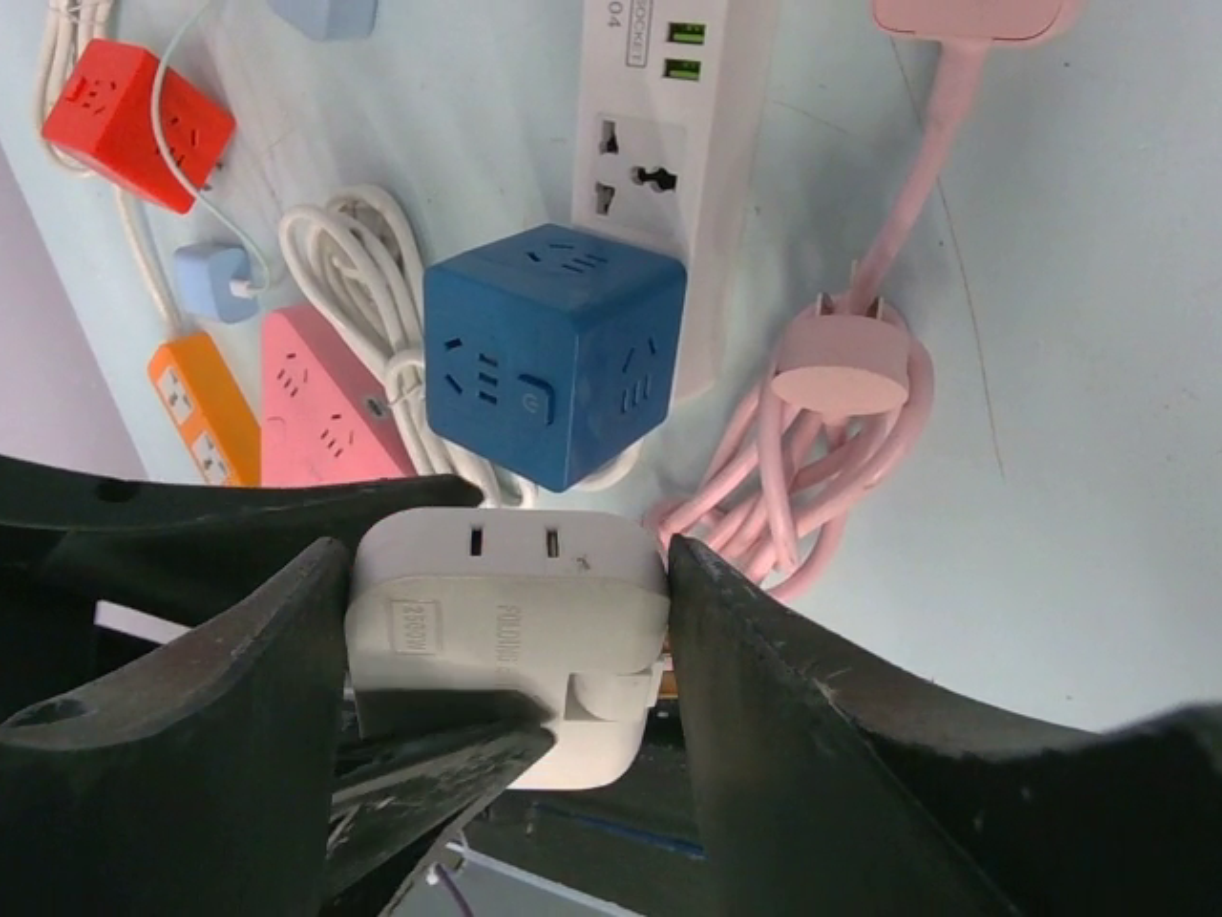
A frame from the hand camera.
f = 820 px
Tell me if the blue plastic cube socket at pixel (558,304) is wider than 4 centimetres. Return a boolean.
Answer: true
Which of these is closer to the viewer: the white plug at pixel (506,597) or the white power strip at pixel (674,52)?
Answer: the white plug
